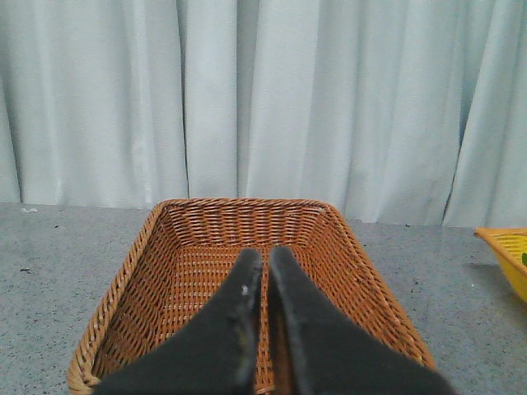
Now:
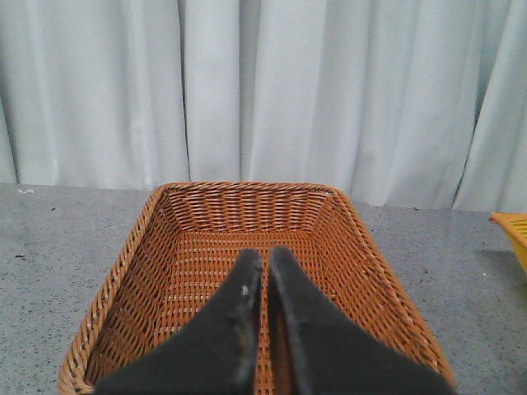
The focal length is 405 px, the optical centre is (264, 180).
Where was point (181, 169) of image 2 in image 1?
[180, 188]
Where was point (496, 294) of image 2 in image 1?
[483, 303]
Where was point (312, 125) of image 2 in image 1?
[306, 144]
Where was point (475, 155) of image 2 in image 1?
[462, 172]
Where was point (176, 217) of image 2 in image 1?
[176, 232]
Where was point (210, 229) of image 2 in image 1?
[208, 243]
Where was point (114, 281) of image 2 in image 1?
[118, 287]
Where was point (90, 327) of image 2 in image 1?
[96, 328]
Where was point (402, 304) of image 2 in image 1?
[390, 306]
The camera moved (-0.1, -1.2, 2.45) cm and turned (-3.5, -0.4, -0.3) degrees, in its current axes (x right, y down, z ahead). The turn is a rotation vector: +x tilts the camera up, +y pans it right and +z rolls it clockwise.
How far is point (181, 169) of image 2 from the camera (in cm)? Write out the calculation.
Match in image 1: (180, 188)
Lens distortion: small
Without the rotation = (180, 188) rotated by (3.5, 0.4, 0.3) degrees = (183, 163)
Disparity in y = 163 - 169 = -6 px, too small to triangulate
Depth by eye: about 64.2 cm
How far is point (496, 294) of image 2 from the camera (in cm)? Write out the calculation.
Match in image 1: (483, 303)
Lens distortion: small
Without the rotation = (483, 303) rotated by (3.5, 0.4, 0.3) degrees = (482, 278)
Disparity in y = 278 - 294 = -16 px
Pixels from centre = 278 - 180 = 98 px
Depth = (focal length * move down - pixels from centre * move ahead) / disparity = (405 * (-1.2) - 98 * 2.45) / (-16) = (-486 - 240.1) / (-16) = -726.1 / (-16) = 45.4 cm
